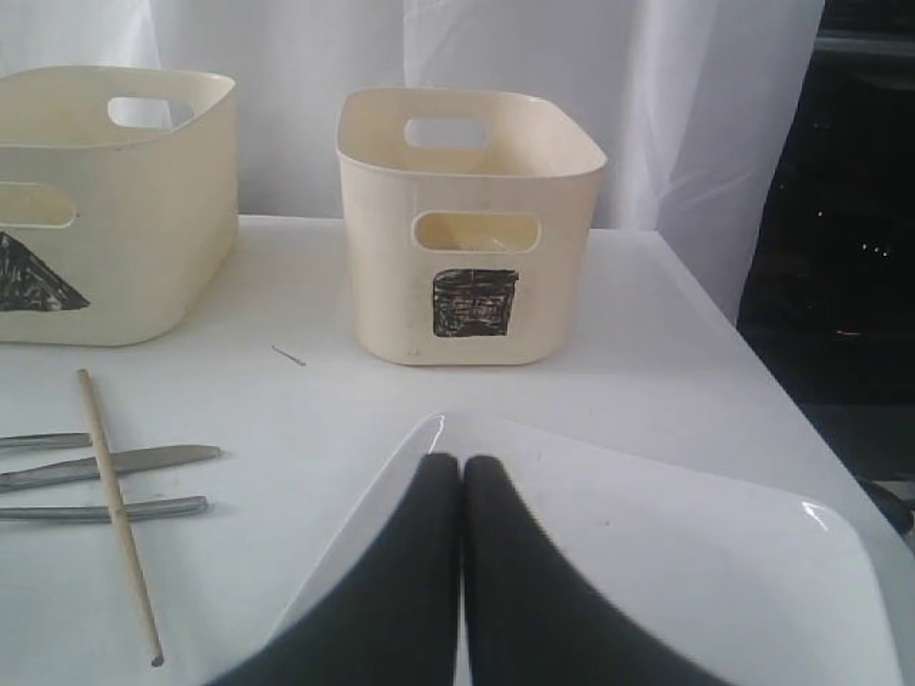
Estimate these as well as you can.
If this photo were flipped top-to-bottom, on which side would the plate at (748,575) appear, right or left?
Right
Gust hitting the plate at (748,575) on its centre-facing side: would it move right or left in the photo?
Right
